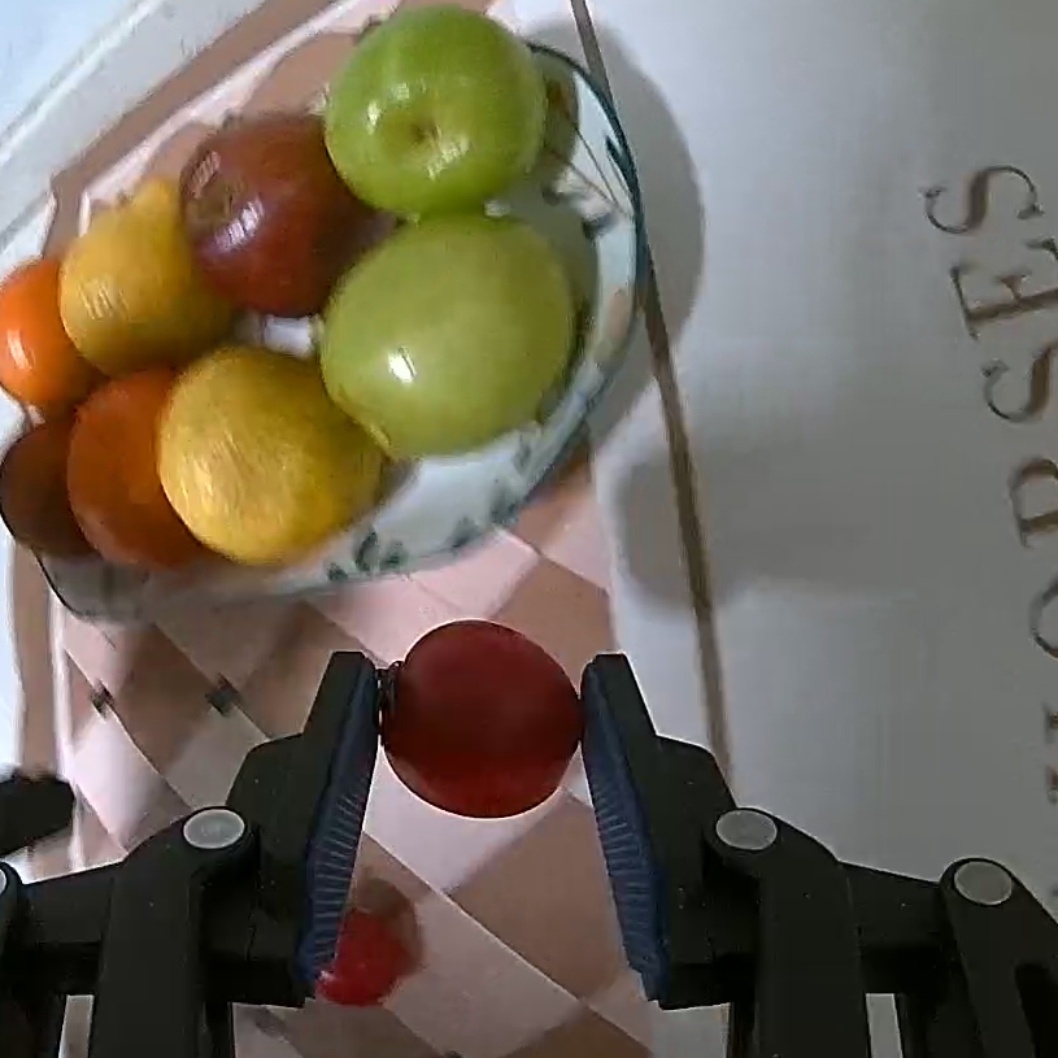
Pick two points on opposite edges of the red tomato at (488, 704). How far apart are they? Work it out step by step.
Physical span ≈ 3.1 cm
Edges: (461, 817), (507, 626)
Span in the image = √((507 - 461)² + (817 - 626)²) = 196 px
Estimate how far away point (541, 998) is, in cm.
18.0
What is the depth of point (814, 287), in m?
0.174
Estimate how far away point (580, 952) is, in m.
0.177
